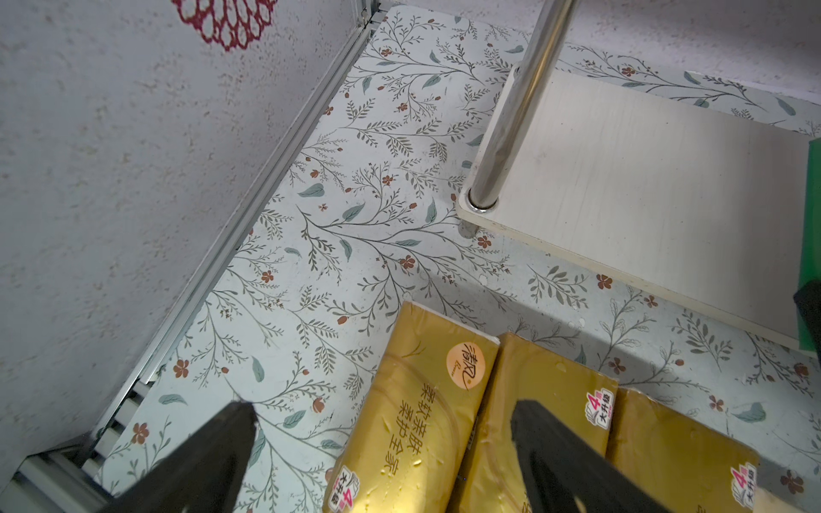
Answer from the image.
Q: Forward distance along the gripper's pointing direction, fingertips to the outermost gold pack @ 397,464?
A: 5.2 cm
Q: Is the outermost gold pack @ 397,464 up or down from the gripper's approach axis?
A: down
